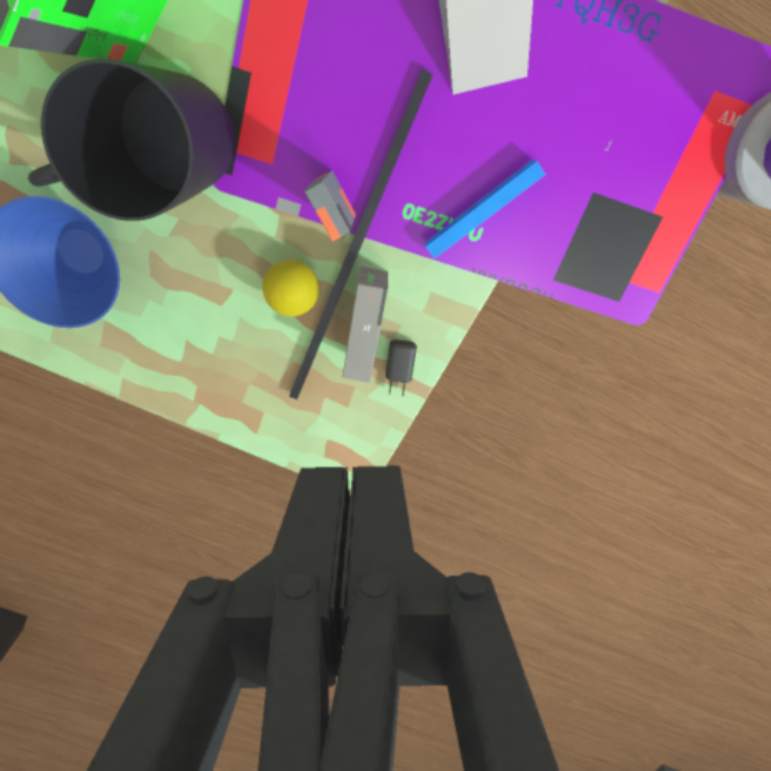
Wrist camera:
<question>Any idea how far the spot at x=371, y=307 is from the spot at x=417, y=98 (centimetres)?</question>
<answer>About 16.1 cm.</answer>
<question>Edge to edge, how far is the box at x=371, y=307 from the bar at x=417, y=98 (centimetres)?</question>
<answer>About 0.7 cm.</answer>
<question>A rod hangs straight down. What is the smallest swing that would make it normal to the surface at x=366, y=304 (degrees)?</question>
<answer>About 0 degrees.</answer>
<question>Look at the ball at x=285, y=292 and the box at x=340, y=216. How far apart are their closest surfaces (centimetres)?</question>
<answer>About 4.1 cm.</answer>
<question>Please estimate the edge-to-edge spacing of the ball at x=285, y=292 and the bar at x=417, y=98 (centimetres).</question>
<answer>About 1.2 cm.</answer>
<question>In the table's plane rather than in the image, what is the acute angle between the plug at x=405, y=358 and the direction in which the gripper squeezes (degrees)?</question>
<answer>About 82 degrees.</answer>
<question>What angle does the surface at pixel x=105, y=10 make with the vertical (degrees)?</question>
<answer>About 0 degrees.</answer>
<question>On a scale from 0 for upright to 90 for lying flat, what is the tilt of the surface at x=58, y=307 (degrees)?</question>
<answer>About 34 degrees.</answer>
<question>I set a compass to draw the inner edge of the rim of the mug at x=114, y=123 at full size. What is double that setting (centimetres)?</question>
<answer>About 8.8 cm.</answer>
